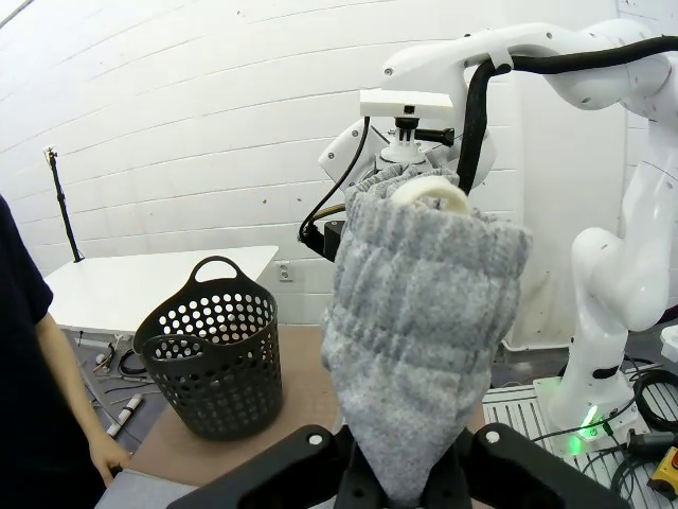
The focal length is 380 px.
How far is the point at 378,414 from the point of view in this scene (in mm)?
84

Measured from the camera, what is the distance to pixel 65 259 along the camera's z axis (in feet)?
6.994

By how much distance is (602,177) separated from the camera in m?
1.470

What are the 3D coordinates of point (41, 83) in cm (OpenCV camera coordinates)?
(-183.5, -109.0, 166.5)

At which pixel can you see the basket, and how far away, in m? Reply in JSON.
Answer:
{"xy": [211, 361], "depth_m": 0.486}

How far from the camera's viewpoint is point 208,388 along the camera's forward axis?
503mm

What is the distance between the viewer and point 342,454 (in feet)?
0.309

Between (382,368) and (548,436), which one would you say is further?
(548,436)

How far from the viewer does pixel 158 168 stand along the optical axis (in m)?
1.772

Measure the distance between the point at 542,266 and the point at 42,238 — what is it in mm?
3098

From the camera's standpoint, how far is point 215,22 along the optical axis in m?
1.482

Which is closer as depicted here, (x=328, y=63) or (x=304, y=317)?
(x=328, y=63)

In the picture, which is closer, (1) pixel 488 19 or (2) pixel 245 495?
(2) pixel 245 495

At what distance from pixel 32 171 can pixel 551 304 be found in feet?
10.636

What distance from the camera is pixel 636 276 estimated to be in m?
0.454

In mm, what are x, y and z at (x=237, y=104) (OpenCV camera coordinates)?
(-460, -710, 1615)

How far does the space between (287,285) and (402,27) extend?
4.392 feet

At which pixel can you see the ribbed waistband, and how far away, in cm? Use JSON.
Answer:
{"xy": [424, 317], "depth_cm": 7.9}

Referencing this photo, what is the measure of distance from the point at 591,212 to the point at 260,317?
1640 mm
